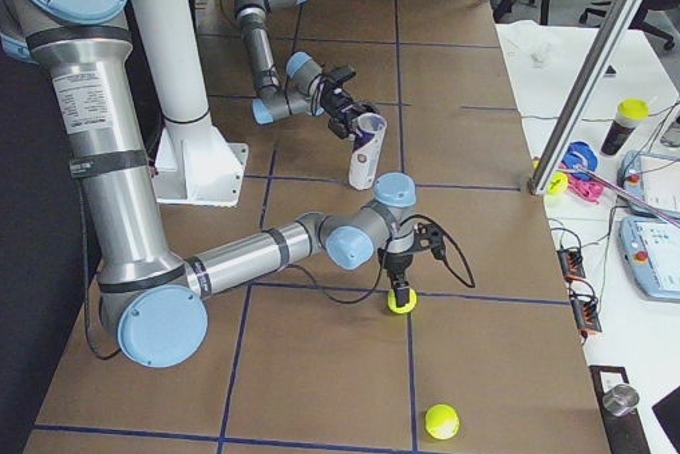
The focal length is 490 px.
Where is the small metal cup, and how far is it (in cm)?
(619, 399), 108.3 cm
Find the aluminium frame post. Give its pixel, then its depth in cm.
(624, 11), 101.6 cm
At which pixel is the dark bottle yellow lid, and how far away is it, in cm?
(629, 111), 156.1 cm
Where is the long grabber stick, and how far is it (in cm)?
(677, 222), 147.3 cm
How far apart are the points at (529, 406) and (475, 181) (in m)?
0.717
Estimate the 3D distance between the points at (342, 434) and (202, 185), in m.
0.819
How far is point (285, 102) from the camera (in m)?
1.453
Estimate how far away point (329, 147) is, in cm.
156.4
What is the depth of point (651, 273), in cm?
136.6
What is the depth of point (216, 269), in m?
0.848
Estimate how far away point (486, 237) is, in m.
1.351
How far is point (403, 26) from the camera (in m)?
2.025
